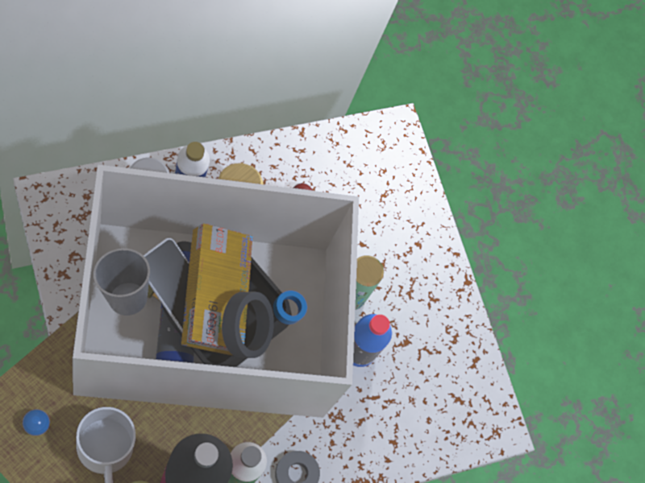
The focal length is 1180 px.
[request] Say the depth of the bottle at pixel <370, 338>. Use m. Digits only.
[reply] 1.86
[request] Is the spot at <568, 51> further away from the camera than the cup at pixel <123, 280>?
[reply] yes
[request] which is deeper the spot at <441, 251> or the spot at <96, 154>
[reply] spot at <96, 154>
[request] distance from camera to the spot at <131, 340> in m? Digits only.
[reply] 1.90
